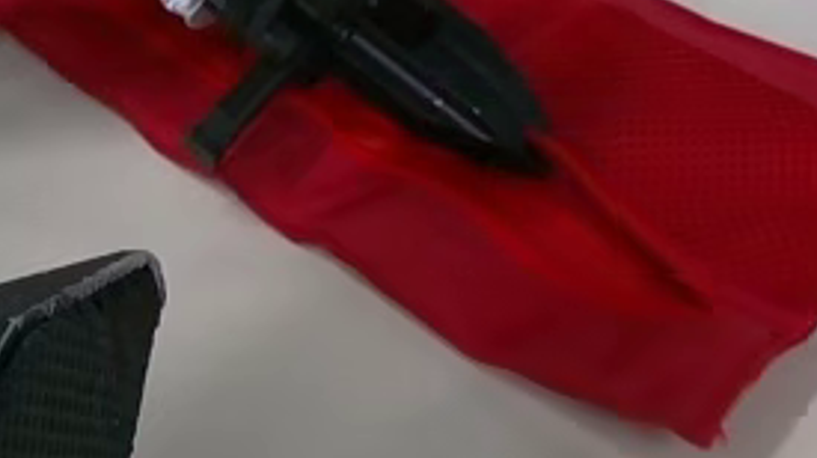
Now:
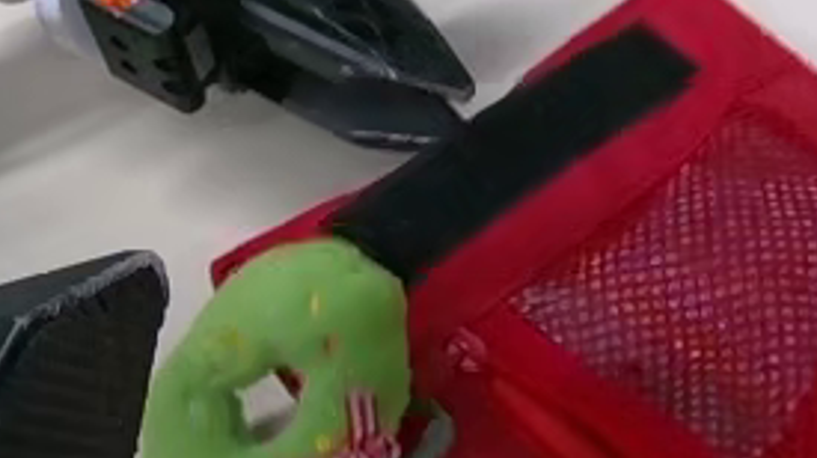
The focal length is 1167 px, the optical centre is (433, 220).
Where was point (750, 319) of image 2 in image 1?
moved
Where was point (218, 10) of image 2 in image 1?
moved
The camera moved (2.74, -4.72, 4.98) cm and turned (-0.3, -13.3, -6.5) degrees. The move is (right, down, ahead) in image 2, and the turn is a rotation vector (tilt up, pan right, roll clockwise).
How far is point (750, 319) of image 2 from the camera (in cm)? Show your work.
Same point in image 1: it moved, so can't triangulate
Estimated depth ~ 28.7 cm
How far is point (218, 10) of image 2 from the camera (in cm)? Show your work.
Same point in image 1: it moved, so can't triangulate
Estimated depth ~ 30.8 cm
